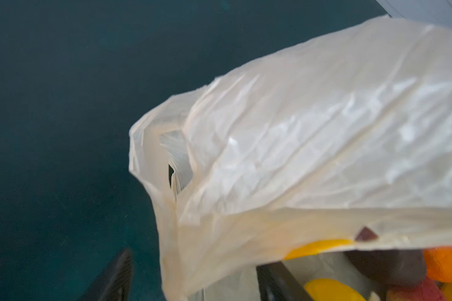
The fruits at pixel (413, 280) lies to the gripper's right.
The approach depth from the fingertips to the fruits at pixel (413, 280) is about 52 mm.
